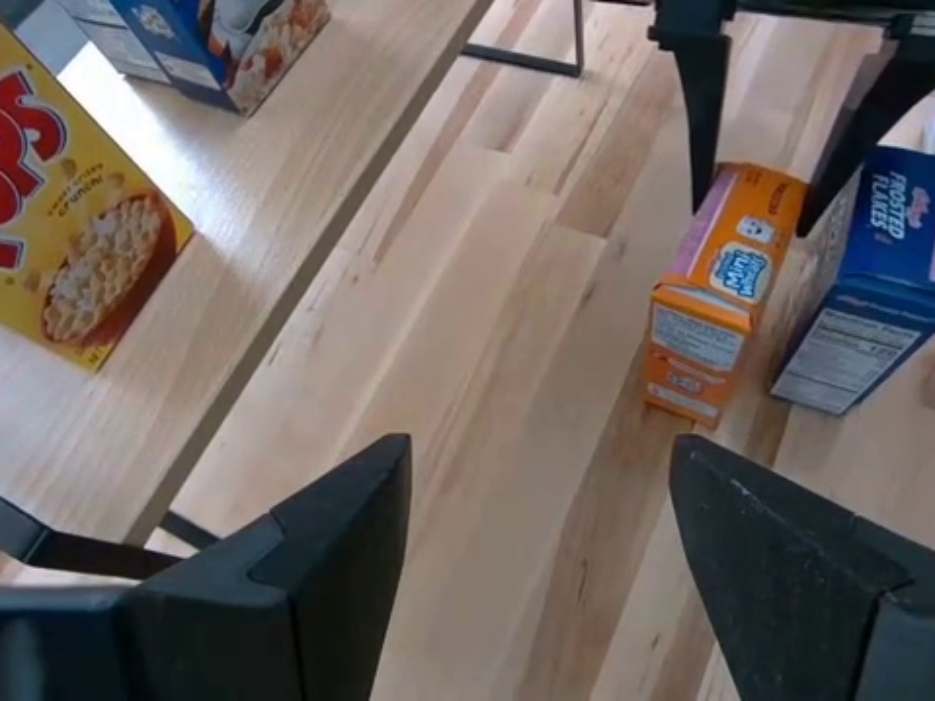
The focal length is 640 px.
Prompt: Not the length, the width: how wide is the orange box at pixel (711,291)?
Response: 3.8 centimeters.

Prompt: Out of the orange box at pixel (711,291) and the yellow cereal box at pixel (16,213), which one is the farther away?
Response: The orange box.

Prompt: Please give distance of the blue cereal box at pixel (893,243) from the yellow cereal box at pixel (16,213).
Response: 30.3 centimeters.

